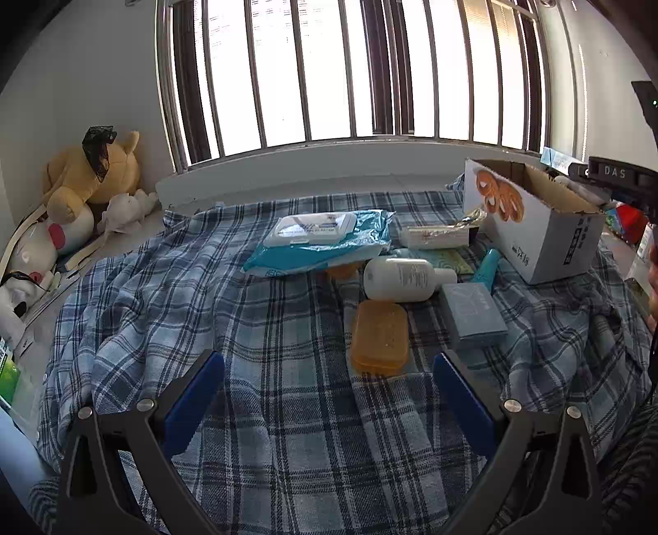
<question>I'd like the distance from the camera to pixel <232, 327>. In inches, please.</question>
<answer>8.0</answer>
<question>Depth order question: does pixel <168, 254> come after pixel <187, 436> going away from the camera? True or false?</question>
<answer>True.</answer>
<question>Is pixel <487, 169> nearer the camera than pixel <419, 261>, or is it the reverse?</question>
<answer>pixel <419, 261></answer>
